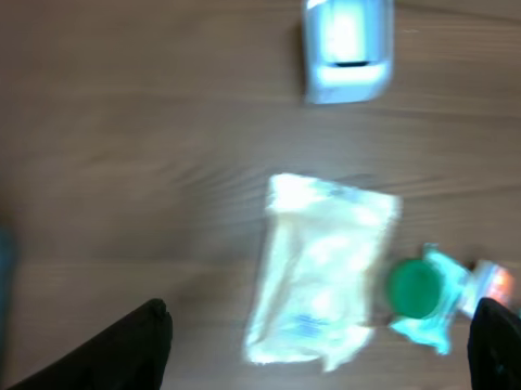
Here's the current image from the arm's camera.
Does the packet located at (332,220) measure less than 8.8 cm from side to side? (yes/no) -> no
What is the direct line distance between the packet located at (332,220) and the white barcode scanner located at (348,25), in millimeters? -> 234 mm or so.
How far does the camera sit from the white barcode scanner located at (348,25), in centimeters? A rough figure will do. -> Roughly 41 cm from the viewpoint.
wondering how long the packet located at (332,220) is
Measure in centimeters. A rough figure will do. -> around 22 cm
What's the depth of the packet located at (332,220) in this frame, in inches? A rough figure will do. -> 17 in, roughly.
